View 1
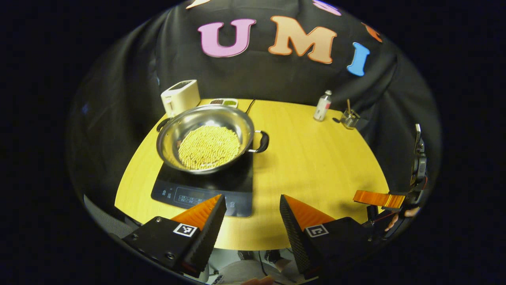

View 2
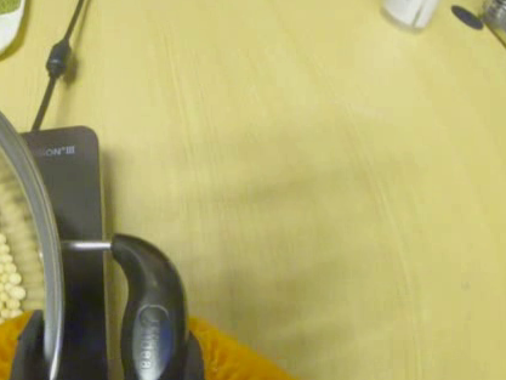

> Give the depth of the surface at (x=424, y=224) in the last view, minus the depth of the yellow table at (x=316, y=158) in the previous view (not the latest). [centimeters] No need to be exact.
-11
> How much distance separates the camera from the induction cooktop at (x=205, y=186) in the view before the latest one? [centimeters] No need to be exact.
29
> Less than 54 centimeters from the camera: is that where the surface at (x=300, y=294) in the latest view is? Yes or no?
Yes
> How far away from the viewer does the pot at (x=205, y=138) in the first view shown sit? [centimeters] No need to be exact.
36
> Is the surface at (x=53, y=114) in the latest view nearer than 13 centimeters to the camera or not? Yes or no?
No
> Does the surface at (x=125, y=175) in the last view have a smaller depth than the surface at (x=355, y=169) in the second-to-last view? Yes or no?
Yes
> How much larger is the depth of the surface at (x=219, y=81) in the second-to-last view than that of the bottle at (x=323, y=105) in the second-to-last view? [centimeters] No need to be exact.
12
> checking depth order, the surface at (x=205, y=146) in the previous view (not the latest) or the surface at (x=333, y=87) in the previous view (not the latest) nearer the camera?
surface at (x=205, y=146) in the previous view (not the latest)
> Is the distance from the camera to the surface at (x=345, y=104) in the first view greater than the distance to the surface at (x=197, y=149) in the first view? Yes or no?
Yes
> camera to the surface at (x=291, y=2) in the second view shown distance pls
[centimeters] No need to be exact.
40
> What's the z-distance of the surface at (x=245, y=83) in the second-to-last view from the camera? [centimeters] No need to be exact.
63
